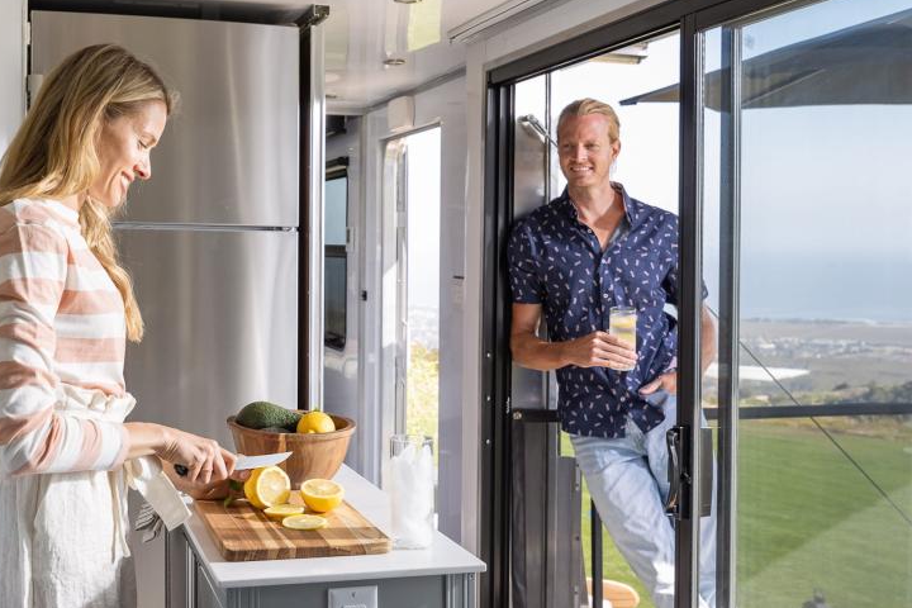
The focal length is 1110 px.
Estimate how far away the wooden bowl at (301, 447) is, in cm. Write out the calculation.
Opposite edges: (231, 435), (354, 433)
Physical size ≈ 22.0 cm
Apparent size = √((354 - 231)² + (435 - 433)²) = 123 px
Depth = focal length · physical size / apparent size = 1110 · 22.0 / 123 = 198.5 cm
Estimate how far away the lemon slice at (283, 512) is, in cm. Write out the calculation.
Opposite edges: (266, 516), (303, 506)
Physical size ≈ 6.4 cm
Apparent size = √((303 - 266)² + (516 - 506)²) = 38 px
Depth = focal length · physical size / apparent size = 1110 · 6.4 / 38 = 186.9 cm
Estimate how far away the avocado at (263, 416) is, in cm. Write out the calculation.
Opposite edges: (237, 412), (300, 419)
Physical size ≈ 11.5 cm
Apparent size = √((300 - 237)² + (419 - 412)²) = 63 px
Depth = focal length · physical size / apparent size = 1110 · 11.5 / 63 = 202.6 cm
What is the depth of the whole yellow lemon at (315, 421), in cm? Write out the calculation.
Opposite edges: (296, 425), (335, 424)
Physical size ≈ 7.0 cm
Apparent size = √((335 - 296)² + (425 - 424)²) = 39 px
Depth = focal length · physical size / apparent size = 1110 · 7.0 / 39 = 199.2 cm
